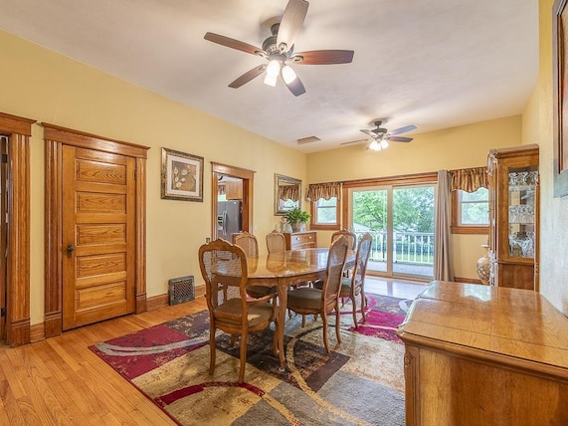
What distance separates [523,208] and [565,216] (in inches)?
66.9

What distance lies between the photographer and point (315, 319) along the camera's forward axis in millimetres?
3213

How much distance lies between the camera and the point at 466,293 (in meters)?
1.52

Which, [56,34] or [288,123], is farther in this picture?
[288,123]

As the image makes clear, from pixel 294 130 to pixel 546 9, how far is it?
388 centimetres

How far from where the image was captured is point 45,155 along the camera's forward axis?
8.52 ft

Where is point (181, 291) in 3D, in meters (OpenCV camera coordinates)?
(-1.52, 1.15, 3.83)

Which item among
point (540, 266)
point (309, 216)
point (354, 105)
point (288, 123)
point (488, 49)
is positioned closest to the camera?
point (540, 266)

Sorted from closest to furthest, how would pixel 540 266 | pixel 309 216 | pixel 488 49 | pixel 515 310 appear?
pixel 515 310, pixel 540 266, pixel 488 49, pixel 309 216

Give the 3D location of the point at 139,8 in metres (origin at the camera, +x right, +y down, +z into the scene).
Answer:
(-1.18, -1.67, 2.10)

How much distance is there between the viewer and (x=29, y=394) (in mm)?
1773

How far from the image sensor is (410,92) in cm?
365

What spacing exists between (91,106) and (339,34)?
281cm

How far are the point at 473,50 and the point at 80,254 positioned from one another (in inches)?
183

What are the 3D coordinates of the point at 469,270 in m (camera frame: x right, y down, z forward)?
(3.36, 1.04, 5.06)

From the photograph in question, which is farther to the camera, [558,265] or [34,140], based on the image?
[34,140]

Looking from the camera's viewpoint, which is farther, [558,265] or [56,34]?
[56,34]

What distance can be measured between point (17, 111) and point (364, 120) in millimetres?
4562

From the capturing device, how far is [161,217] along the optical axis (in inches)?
145

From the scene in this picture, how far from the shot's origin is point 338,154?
642 cm

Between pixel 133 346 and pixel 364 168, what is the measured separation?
5.33m

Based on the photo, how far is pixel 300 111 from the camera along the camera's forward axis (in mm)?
4273

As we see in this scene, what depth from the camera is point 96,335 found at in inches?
106
